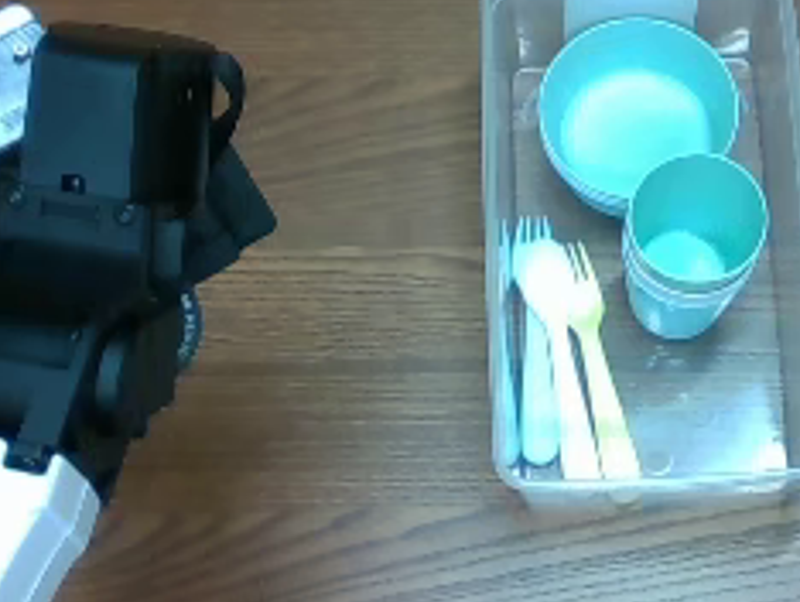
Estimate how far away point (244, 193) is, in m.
0.676
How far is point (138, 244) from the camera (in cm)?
51.7
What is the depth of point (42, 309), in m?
0.471
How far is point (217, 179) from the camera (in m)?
0.670
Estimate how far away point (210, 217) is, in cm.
65.2
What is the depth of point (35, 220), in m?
0.518
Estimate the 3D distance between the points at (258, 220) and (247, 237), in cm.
0.9
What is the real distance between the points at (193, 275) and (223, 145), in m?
0.058
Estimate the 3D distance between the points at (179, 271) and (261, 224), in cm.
13.8
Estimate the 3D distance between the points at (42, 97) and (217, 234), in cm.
15.3
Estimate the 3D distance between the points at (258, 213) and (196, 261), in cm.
3.9
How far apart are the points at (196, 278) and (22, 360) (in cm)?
19.6
